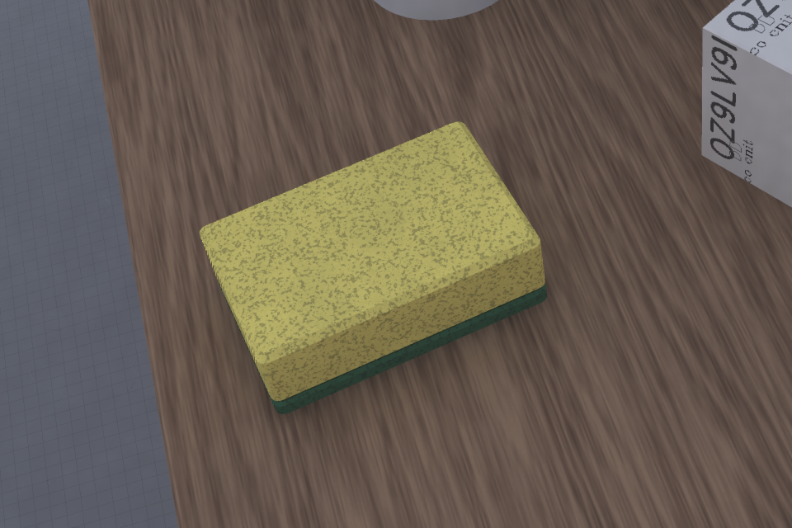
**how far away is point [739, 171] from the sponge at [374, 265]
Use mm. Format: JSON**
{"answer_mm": 119}

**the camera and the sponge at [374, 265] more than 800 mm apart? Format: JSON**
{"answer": false}

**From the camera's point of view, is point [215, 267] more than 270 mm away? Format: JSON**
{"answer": true}

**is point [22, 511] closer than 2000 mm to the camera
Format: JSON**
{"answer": true}

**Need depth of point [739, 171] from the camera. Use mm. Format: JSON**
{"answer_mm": 466}

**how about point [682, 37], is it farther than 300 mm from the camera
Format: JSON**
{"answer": true}

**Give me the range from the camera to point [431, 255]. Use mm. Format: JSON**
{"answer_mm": 431}

